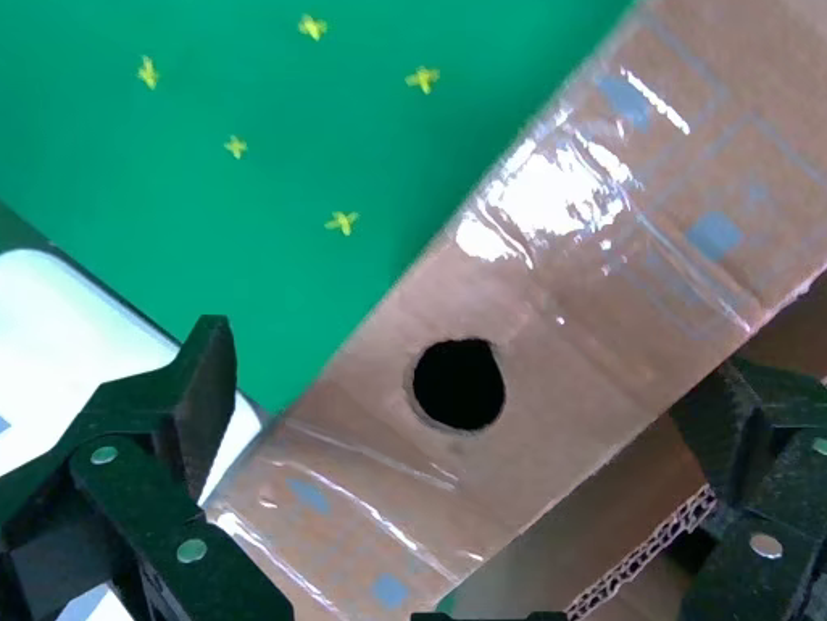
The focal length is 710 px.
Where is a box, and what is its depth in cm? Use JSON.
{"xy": [769, 107], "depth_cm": 10.1}
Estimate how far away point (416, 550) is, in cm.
13.6
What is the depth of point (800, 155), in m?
0.10
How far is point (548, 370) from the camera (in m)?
0.12
